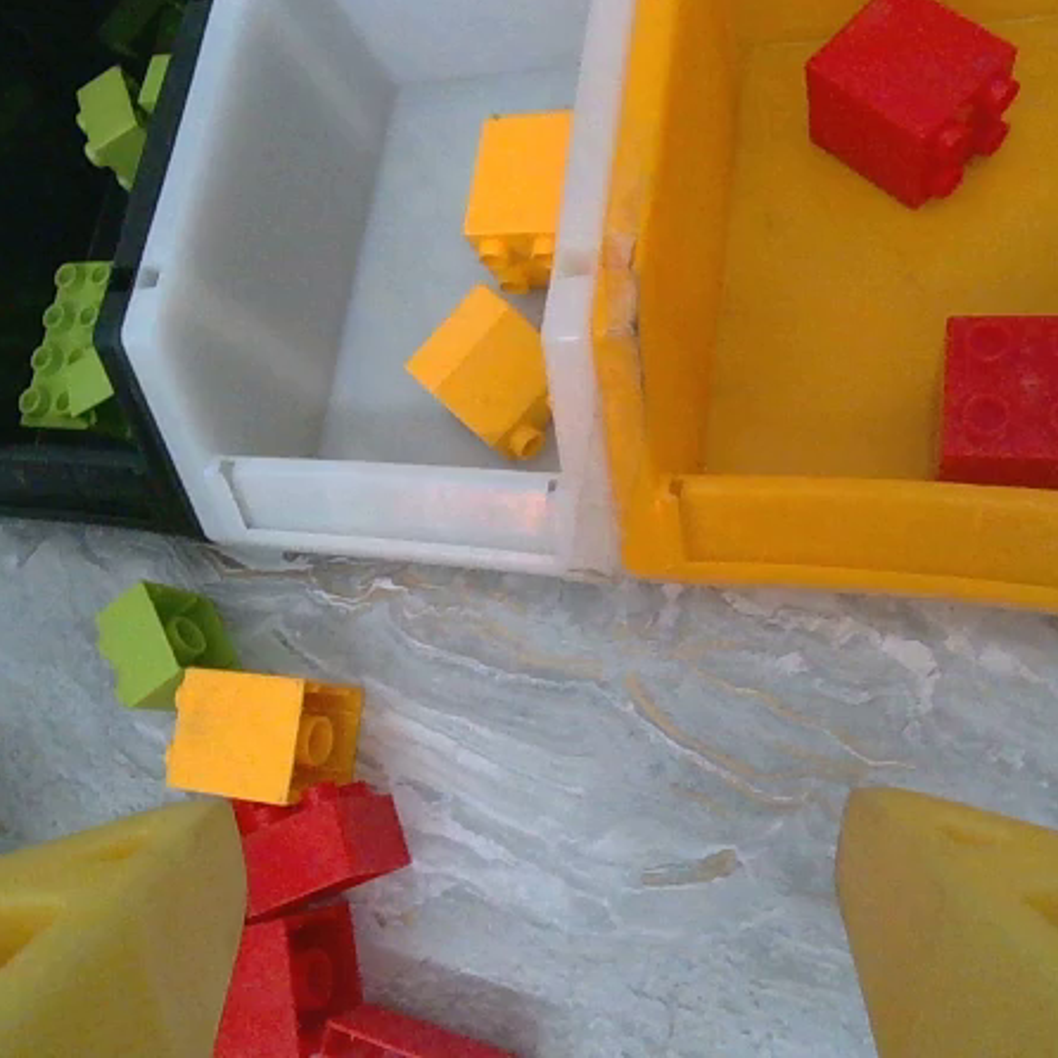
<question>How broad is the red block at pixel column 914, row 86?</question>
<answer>51 mm</answer>
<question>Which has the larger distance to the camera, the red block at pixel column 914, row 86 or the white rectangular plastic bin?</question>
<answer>the white rectangular plastic bin</answer>
